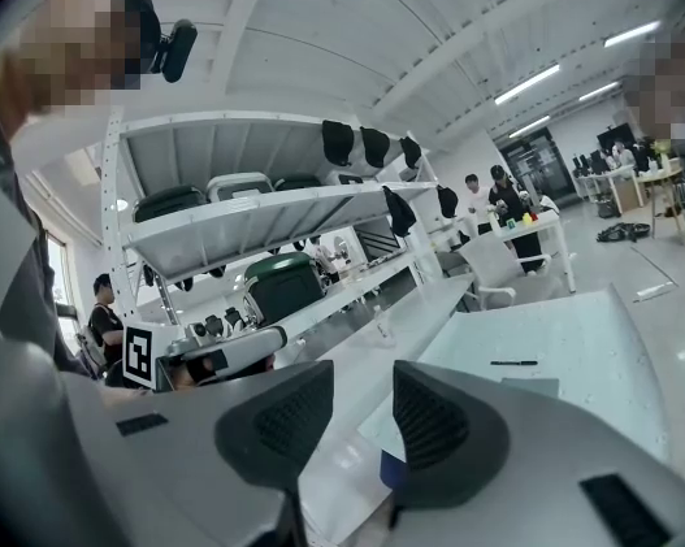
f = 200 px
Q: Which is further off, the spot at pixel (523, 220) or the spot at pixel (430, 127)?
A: The spot at pixel (430, 127).
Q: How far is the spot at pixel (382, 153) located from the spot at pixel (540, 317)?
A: Approximately 1.10 metres.
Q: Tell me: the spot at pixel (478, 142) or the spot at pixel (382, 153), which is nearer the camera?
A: The spot at pixel (382, 153).
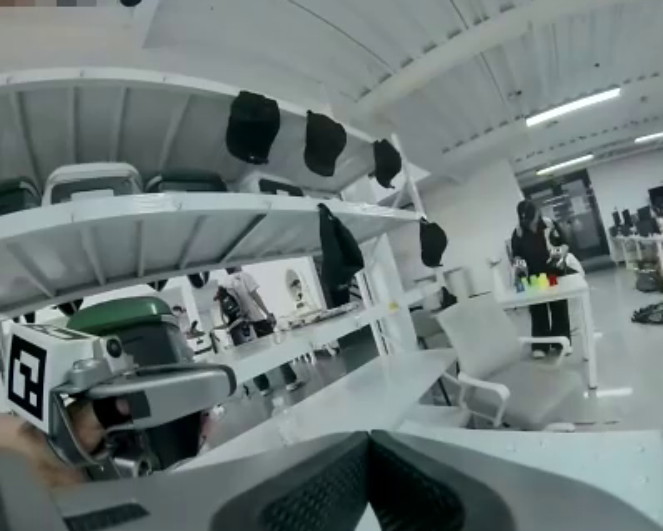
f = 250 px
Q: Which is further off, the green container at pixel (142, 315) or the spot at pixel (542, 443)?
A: The green container at pixel (142, 315).
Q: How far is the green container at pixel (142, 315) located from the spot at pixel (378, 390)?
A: Approximately 0.99 metres.
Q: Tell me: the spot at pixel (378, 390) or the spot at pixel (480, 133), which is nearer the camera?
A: The spot at pixel (378, 390).
